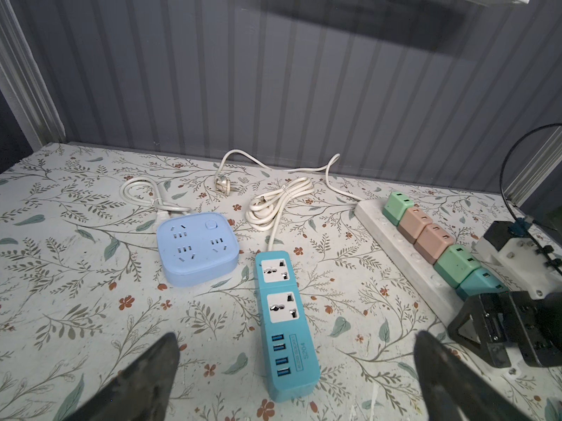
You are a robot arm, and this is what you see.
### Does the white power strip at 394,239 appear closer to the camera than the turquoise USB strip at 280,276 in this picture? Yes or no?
no

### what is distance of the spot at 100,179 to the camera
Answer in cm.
roughly 45.7 centimeters

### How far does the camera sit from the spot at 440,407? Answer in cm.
roughly 7.6 centimeters

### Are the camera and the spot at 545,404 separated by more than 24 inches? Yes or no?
no

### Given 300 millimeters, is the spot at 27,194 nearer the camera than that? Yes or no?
no

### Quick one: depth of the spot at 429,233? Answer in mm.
roughly 360 millimeters

